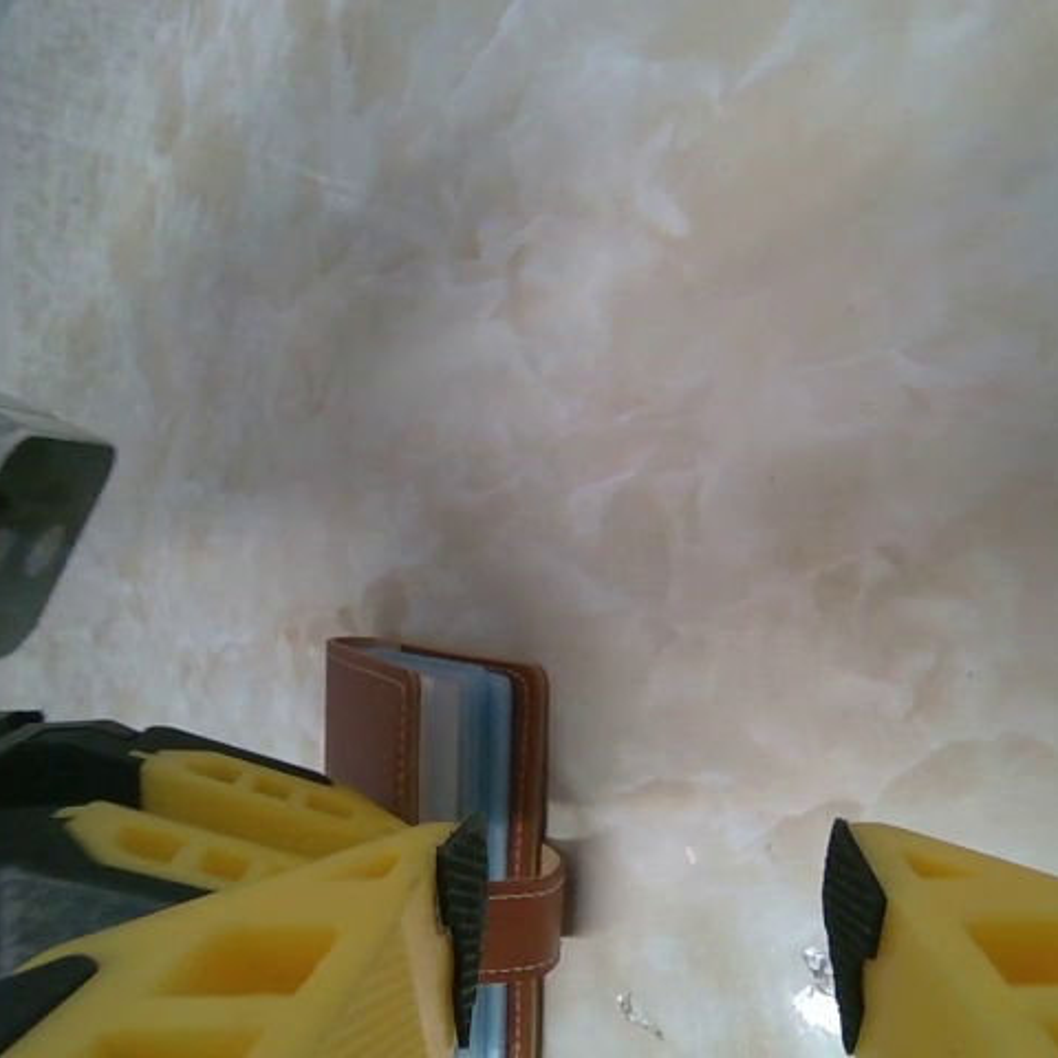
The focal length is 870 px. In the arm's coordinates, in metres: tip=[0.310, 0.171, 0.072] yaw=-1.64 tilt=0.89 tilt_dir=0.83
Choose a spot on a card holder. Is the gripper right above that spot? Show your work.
Card holder: pixel (375, 717)
Going straight down, the gripper lands at: (924, 773)
Offset right in the picture ≈ -0.122 m
Offset up in the picture ≈ -0.001 m
Picture right, in the arm's axes = (cos(yaw), sin(yaw)) = (cos(-1.64), sin(-1.64)) = (-0.069, -0.998)
Picture up, in the arm's axes = (-sin(yaw), cos(yaw)) = (0.998, -0.069)
Move = offset right * picture right + offset up * picture up = -0.122 * (-0.069, -0.998) + (-0.001) * (0.998, -0.069) = (0.007, 0.122) m
New position = tip + move = (0.310, 0.171) + (0.007, 0.122) = (0.317, 0.293) m
Length of the move = sqrt(0.007^2 + 0.122^2) = 0.122 m
Lined up (within 0.02 m)? 0.122 >= 0.02, so no
